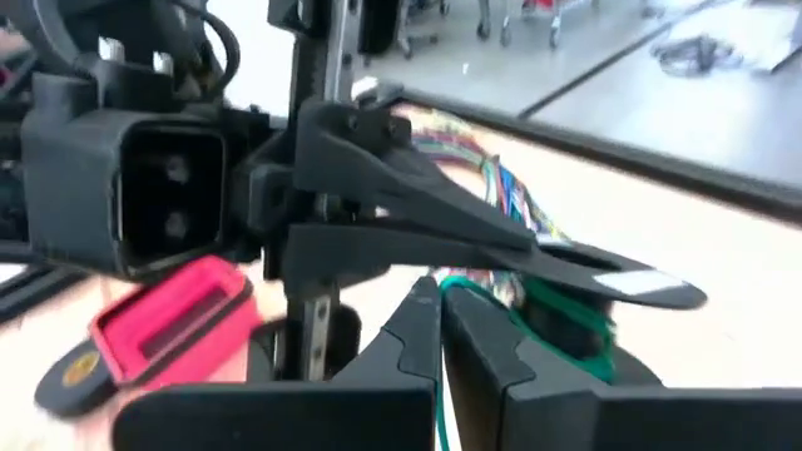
distance, fingertips to the small dark spool (inches): 2
